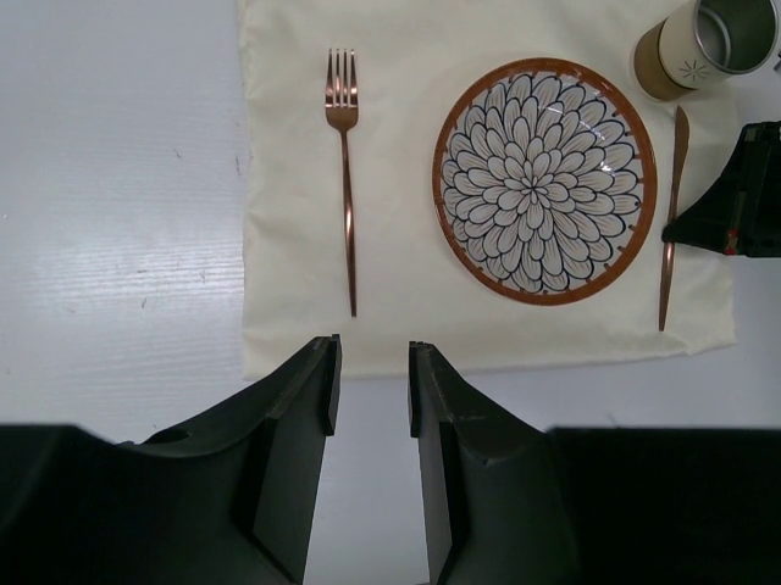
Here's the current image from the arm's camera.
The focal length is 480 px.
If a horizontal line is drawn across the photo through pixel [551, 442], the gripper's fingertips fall above it.
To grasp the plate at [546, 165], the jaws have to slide right.
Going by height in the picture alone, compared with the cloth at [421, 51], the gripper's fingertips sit lower.
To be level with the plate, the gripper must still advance 28.1 centimeters.
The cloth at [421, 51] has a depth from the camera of 39.9 centimeters.
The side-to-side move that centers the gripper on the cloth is 2.9 centimeters right.
